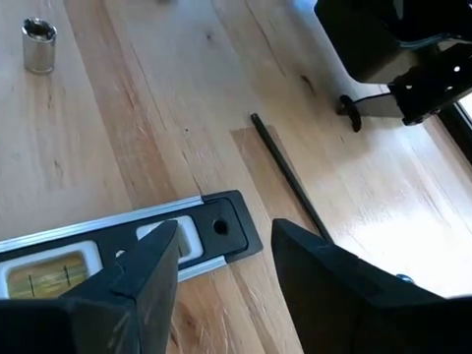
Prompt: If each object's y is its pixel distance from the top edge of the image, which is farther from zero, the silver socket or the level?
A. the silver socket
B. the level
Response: B. the level

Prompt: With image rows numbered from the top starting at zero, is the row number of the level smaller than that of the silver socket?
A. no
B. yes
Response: A. no

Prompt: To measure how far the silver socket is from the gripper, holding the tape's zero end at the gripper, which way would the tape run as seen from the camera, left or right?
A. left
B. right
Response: A. left

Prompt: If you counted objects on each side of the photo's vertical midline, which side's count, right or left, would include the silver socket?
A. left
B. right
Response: A. left

